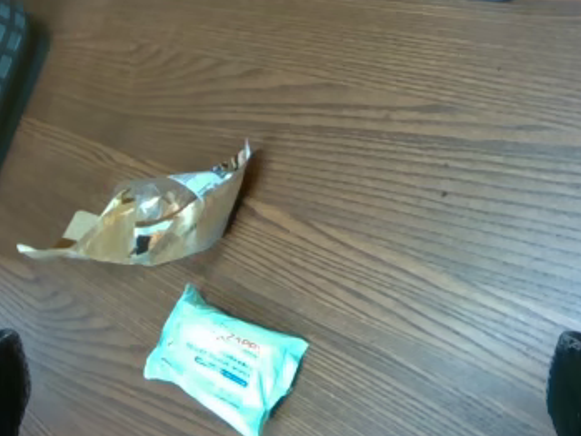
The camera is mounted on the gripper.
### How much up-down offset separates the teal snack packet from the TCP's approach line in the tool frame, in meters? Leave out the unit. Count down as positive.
0.251

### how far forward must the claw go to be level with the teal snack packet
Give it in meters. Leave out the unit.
0.252

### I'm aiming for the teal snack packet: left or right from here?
left

